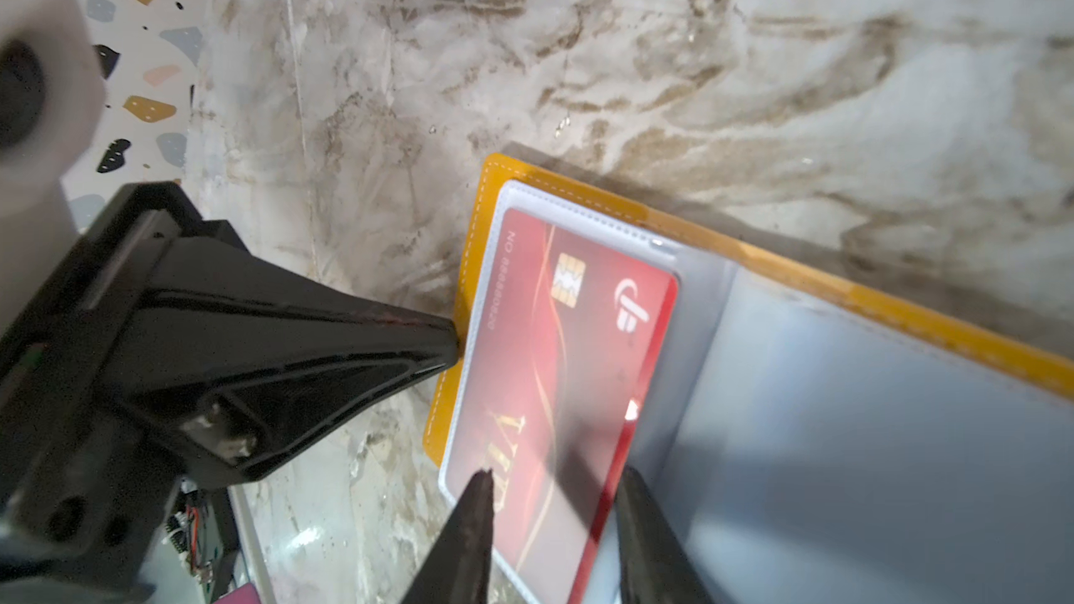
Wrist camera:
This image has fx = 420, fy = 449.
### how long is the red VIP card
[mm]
roughly 83 millimetres

